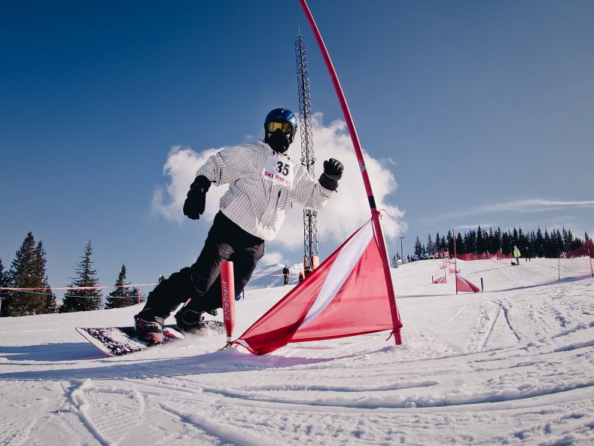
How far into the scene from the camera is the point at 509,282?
1712 cm

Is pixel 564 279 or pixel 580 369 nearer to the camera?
pixel 580 369

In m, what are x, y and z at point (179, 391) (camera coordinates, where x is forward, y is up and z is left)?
(1.55, -0.78, 0.54)

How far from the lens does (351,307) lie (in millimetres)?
2463

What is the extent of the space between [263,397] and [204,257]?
75.3 inches

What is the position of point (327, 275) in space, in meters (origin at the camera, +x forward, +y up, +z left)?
(2.60, -0.42, -0.25)

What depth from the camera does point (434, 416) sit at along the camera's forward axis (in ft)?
3.20

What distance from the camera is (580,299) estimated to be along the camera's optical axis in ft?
9.49

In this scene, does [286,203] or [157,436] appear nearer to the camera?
[157,436]

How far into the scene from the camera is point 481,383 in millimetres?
1206

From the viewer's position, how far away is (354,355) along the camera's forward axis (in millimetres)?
2013

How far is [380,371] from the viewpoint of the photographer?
155 cm

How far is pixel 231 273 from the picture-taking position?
9.80 ft

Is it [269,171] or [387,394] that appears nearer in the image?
[387,394]

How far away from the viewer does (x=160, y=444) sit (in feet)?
3.31

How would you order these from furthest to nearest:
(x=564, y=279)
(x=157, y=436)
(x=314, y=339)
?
(x=564, y=279) → (x=314, y=339) → (x=157, y=436)

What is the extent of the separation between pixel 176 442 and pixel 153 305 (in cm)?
247

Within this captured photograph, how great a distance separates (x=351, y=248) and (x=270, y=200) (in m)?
1.01

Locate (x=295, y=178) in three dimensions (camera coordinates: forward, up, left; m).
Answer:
(3.53, 0.48, 0.00)

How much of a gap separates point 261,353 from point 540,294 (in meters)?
3.84

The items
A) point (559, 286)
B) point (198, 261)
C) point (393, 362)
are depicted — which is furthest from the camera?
point (559, 286)

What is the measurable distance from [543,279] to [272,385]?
20542 mm

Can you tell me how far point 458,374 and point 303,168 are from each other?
2637mm
